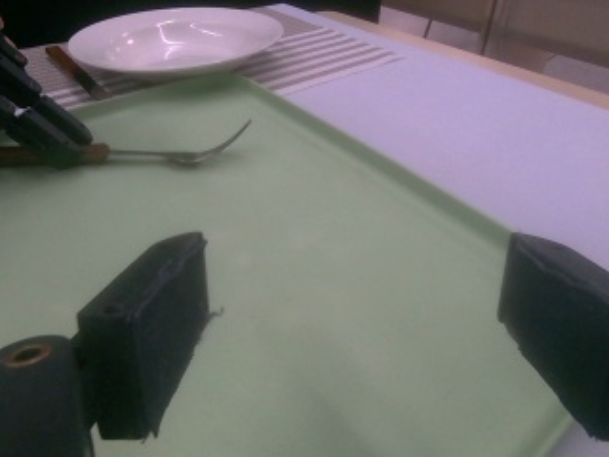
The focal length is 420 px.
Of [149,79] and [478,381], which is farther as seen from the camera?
[149,79]

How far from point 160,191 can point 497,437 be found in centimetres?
22.8

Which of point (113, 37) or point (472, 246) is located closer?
point (472, 246)

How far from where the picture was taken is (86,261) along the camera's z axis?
8.86 inches

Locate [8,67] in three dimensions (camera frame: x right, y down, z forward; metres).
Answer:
(-0.193, -0.105, 0.274)

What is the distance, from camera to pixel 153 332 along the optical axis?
0.072 m

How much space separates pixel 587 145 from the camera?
316mm

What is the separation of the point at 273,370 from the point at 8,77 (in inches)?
10.20

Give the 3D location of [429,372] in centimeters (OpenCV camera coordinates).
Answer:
(5.4, 6.2, 17.6)

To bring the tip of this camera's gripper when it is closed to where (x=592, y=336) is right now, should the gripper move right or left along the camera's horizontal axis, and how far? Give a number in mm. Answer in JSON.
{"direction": "right", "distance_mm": 39}

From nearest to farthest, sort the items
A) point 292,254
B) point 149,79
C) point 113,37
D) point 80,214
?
point 292,254 < point 80,214 < point 149,79 < point 113,37

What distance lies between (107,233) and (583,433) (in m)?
0.250

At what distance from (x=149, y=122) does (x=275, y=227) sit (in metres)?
0.167

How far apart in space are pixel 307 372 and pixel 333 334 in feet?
0.073

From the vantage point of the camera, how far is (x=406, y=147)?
312 mm

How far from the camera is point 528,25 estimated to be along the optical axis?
2.829 feet

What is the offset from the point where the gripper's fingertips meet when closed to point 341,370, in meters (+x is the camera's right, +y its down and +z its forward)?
(0.004, 0.054, 0.065)

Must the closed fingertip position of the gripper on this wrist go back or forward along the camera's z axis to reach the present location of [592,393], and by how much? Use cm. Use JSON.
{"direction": "back", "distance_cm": 4.0}

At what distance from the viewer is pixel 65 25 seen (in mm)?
577

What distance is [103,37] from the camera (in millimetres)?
440

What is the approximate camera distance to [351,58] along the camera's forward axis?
17.61 inches

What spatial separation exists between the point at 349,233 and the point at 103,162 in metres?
0.184

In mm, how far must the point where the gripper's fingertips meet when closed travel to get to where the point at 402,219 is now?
146

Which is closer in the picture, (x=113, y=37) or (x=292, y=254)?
(x=292, y=254)

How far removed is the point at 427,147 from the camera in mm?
312

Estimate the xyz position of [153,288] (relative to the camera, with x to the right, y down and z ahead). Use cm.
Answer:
(-2.7, 1.1, 7.4)

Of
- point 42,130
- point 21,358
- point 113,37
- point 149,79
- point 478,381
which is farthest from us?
point 113,37
